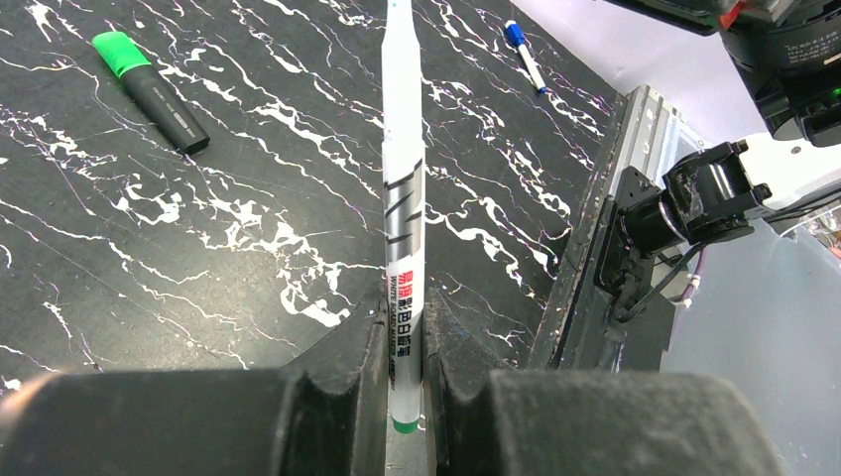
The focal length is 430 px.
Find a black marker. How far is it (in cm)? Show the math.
Location: (150, 91)
Opposite edges: (101, 34), (200, 150)
Apparent size = √((200 − 101)² + (150 − 34)²) = 153 px
True size ≈ 11.3 cm
Depth = focal length × true size ÷ apparent size = 430 × 11.3 ÷ 153 = 31.8 cm
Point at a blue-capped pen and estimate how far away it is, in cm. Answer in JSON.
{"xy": [523, 55], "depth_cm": 56.1}
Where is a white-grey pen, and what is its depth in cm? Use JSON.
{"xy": [404, 198], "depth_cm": 9.9}
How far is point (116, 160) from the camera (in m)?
0.31
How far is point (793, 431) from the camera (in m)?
0.52
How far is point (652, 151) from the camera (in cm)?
60.8
